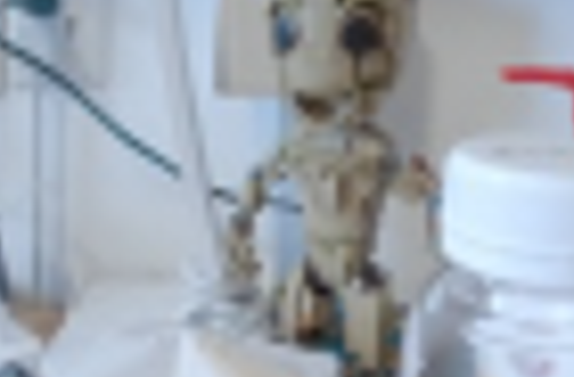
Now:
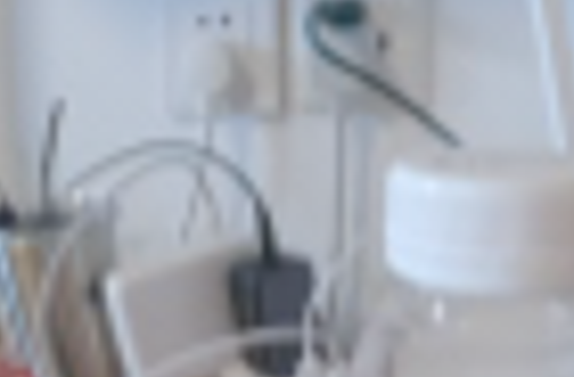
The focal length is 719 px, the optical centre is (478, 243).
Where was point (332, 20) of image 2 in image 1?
[29, 8]
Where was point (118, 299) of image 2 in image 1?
out of view
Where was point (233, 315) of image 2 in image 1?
out of view
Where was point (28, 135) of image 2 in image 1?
out of view
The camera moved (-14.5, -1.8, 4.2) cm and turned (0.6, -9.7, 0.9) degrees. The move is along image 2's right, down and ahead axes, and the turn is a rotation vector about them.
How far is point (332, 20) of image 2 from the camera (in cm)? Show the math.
Match in image 1: (29, 8)
Lens distortion: too large to triangulate
Depth by eye ≈ 39.4 cm
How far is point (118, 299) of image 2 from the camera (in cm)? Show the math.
Match in image 1: out of view, so can't triangulate
Depth by eye ≈ 33.2 cm
